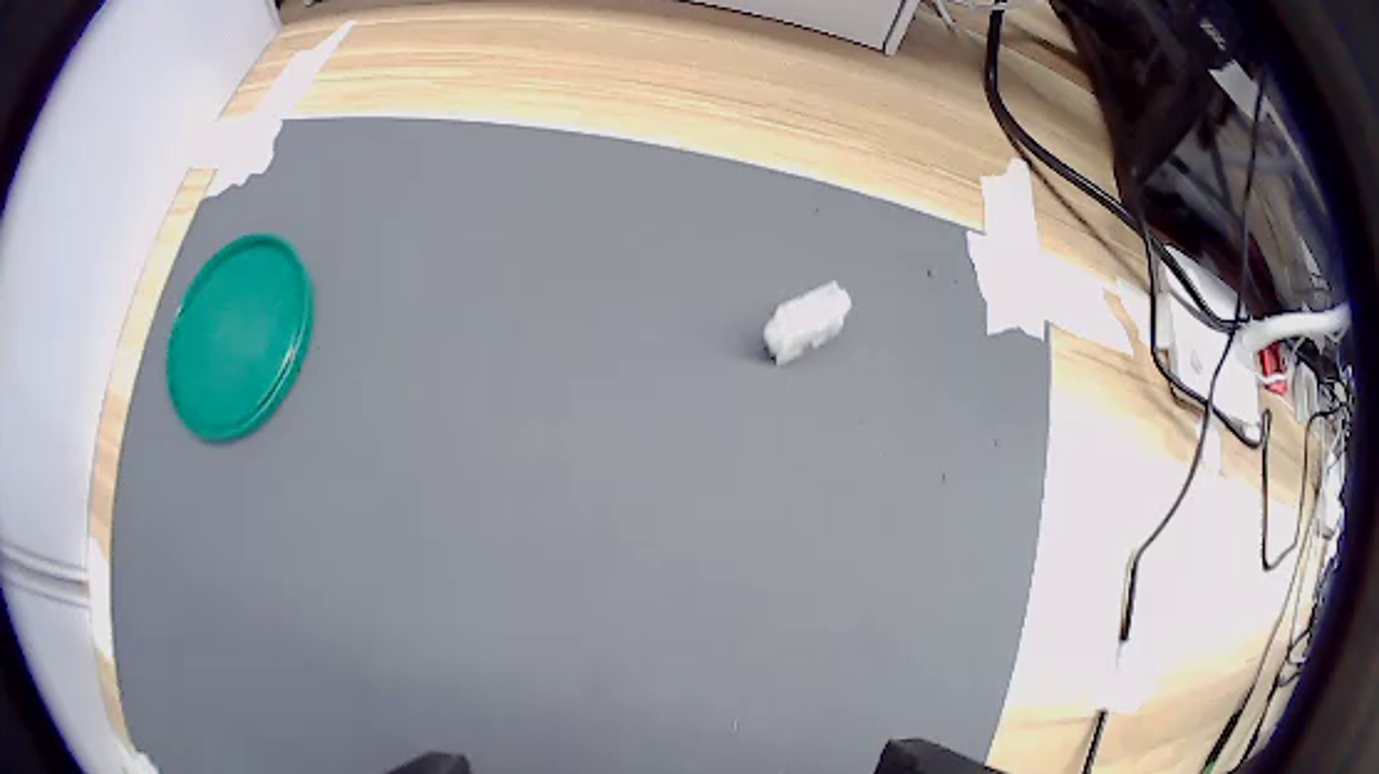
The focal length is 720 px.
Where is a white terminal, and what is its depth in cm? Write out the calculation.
Position in the image: (804, 323)
Edge pixels: (764, 343), (849, 300)
Size in pixels = sqrt((849 - 764)**2 + (343 - 300)**2) = 95 px
Physical size ~ 3.1 cm
Distance from the camera = focal length * physical size / size in pixels = 720 * 3.1 / 95 = 23.5 cm
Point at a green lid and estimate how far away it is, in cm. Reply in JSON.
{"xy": [244, 323], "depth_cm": 23.0}
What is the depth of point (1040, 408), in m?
0.235
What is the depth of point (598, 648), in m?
0.206
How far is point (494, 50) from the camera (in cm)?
27.6
